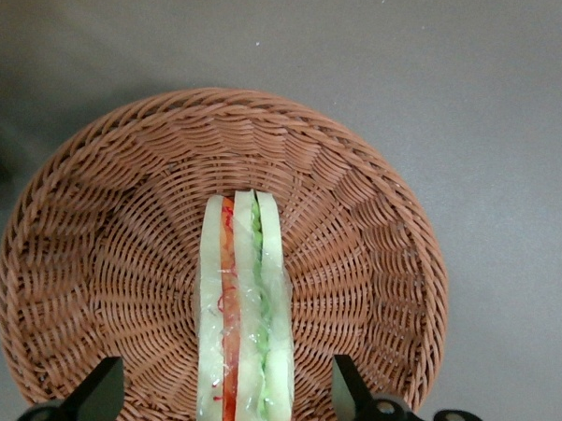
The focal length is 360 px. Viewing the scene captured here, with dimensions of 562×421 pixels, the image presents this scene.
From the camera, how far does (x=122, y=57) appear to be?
26.5 centimetres

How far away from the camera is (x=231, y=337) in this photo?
0.206m

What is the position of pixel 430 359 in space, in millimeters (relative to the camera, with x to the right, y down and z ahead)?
(101, 101, 243)

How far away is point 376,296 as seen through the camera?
282 mm

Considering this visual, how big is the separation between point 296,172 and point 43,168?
164mm

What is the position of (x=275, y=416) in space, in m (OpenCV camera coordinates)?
(-0.003, 0.115, 0.198)

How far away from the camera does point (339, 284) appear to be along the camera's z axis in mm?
277

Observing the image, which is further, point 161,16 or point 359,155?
point 161,16

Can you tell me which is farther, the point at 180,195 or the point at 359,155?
the point at 180,195

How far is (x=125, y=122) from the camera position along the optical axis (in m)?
0.220

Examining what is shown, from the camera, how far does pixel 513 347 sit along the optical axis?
0.300 meters

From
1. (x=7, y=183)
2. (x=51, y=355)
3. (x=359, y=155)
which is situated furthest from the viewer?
(x=7, y=183)

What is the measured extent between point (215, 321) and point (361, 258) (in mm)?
125

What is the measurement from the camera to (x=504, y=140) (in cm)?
27.5

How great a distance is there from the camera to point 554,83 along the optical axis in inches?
10.61

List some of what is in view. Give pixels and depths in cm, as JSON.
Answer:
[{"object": "sandwich", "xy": [245, 315], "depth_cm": 21.1}]

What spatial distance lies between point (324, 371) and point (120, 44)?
0.293 m
